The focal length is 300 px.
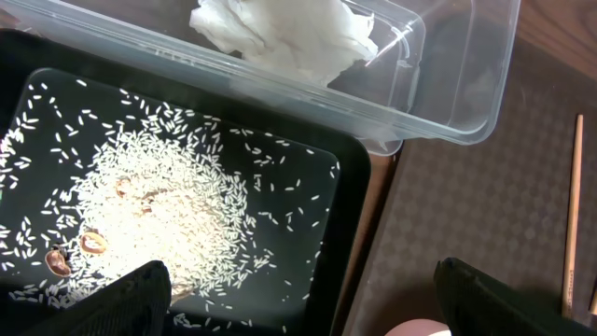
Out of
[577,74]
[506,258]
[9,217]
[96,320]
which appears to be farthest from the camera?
[577,74]

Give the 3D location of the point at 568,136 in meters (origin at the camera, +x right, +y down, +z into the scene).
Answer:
(0.296, -0.036, 0.331)

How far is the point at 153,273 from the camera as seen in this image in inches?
3.47

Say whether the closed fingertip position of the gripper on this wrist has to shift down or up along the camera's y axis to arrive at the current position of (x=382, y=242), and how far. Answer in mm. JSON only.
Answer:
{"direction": "down", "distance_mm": 33}

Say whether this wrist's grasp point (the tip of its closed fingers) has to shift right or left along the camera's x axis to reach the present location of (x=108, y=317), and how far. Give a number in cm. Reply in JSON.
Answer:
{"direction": "left", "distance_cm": 4.4}

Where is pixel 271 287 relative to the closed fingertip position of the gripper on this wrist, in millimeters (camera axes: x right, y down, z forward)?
(-23, 66, 158)

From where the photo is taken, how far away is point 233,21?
0.224 m

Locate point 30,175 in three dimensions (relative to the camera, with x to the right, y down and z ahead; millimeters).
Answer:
(-196, 5, 217)

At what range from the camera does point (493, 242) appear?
305 millimetres

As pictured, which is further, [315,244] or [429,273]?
[429,273]

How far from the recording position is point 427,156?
0.951 feet

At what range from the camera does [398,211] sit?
0.281 meters

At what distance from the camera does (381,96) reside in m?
0.280

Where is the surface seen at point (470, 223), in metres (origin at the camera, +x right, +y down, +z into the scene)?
(0.169, 0.054, 0.299)

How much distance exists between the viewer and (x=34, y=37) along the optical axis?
0.187 meters

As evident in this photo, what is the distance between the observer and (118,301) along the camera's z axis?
0.239 ft

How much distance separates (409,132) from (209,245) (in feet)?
0.569

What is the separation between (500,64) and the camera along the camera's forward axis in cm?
18.8

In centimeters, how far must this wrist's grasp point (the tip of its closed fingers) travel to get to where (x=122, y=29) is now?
13.6

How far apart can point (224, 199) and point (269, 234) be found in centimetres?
4.7

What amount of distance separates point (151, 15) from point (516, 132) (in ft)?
1.189

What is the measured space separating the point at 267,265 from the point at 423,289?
15.2 cm

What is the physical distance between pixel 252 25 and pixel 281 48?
2.7 centimetres

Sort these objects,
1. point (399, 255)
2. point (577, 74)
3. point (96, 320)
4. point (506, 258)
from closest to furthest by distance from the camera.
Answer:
point (96, 320), point (399, 255), point (506, 258), point (577, 74)

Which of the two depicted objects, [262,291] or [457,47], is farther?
[262,291]

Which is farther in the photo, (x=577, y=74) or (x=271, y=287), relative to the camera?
(x=577, y=74)

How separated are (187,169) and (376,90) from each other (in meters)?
0.180
